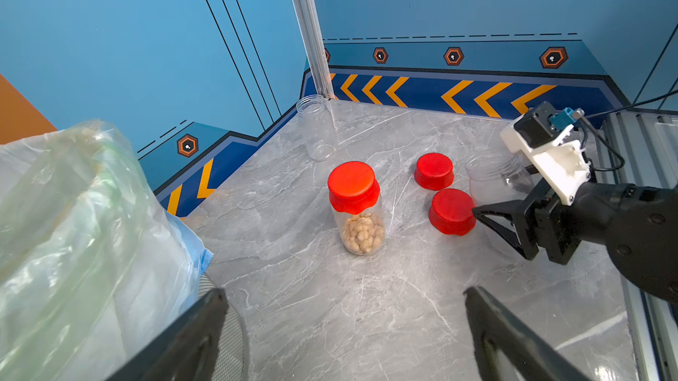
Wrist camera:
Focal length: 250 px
Measure the sideways offset of the jar @ x=354, y=187 from the jaws. In centimeters, please.
right: 0.8
Measure the sideways offset of the red lid @ x=452, y=217 from the jaws. In centimeters, please.
right: 16.1
Question for the scene: gripper goes 10 centimetres ahead in its facing direction — is the jar @ x=354, y=187 still beyond it? Reply YES or NO.
YES
